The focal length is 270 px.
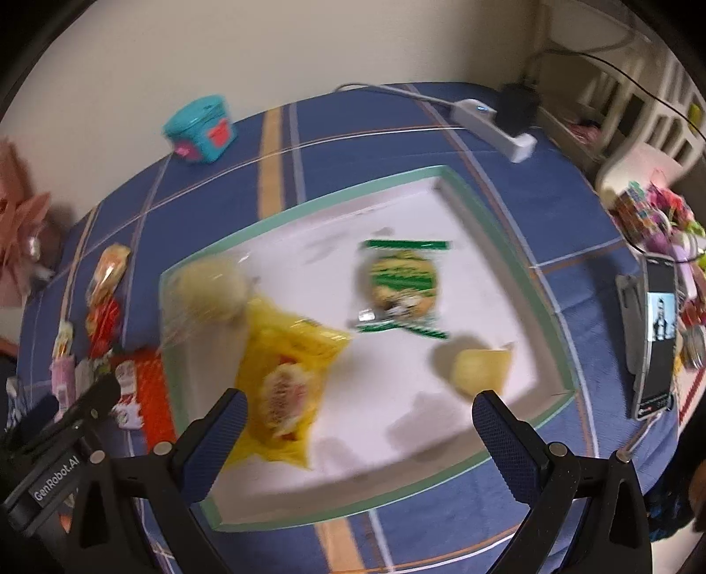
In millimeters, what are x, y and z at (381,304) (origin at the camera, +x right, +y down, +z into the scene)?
(17, -4, 192)

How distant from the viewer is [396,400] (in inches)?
7.29

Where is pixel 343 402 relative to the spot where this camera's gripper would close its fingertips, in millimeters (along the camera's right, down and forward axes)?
(-11, 29, 58)

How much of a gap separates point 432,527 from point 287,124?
0.488m

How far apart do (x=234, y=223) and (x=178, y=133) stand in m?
0.178

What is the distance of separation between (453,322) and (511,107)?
0.265 metres

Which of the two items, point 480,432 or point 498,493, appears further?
point 498,493

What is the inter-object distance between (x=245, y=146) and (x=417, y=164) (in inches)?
9.32

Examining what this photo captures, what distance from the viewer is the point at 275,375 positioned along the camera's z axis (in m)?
0.149

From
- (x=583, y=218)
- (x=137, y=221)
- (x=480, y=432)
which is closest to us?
(x=480, y=432)

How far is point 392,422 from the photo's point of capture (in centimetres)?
18.0

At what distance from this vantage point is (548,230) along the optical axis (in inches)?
8.86

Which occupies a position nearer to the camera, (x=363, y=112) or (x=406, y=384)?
(x=406, y=384)

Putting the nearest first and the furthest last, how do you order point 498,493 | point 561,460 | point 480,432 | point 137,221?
1. point 561,460
2. point 480,432
3. point 498,493
4. point 137,221

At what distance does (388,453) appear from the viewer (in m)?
0.172

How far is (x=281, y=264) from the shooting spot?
9.05 inches

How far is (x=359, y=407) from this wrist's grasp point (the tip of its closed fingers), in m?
0.065

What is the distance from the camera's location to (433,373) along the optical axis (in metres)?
0.189

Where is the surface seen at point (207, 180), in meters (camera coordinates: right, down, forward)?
(-0.199, -0.173, 0.290)

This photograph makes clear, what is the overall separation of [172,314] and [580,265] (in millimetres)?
386

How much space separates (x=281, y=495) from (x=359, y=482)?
62mm

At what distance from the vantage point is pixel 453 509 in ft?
0.499

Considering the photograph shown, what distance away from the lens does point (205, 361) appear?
20.5 centimetres

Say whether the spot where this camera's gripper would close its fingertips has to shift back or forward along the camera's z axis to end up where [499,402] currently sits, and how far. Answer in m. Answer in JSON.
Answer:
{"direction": "back", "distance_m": 0.042}

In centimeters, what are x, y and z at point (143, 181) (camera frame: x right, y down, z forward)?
(-37.6, -22.7, 32.5)

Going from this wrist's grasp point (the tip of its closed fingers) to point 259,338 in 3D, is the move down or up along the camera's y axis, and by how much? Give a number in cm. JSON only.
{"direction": "up", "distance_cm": 2.0}
